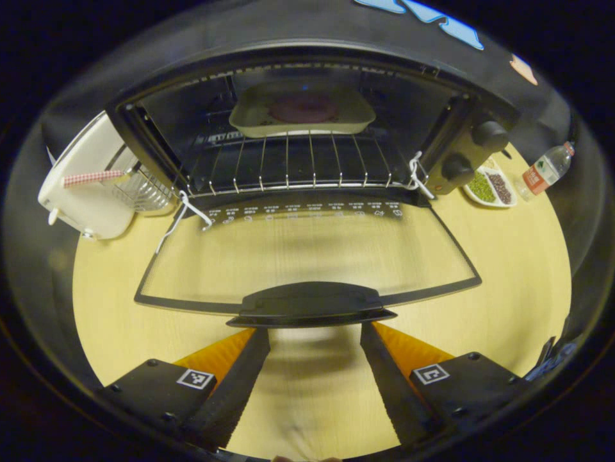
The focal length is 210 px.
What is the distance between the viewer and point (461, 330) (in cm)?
16.2

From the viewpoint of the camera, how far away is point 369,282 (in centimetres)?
19.5

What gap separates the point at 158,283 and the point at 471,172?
1.289ft

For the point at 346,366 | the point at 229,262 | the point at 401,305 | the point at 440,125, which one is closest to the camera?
the point at 440,125

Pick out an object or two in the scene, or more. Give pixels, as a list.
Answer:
- wooden table (109, 308)
- black electric oven (475, 102)
- wire basket (141, 183)
- water bottle (542, 170)
- wire rack (289, 167)
- white appliance (84, 186)

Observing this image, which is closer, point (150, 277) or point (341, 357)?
point (341, 357)

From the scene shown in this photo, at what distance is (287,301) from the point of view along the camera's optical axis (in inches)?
4.78

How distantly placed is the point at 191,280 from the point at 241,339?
120mm

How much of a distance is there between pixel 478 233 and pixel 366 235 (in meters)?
0.18

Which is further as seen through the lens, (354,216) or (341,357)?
(354,216)

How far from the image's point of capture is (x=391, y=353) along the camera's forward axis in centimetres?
8.8

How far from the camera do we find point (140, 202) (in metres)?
0.22

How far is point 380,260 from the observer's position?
20.5 cm

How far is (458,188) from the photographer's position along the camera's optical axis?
0.25 meters

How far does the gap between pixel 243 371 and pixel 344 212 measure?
7.96 inches

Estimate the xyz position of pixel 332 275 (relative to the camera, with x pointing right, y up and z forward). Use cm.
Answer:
(2.5, -5.0, 19.9)

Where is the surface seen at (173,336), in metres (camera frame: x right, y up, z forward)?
(-0.153, -0.134, 0.165)

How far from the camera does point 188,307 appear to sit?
0.585 feet
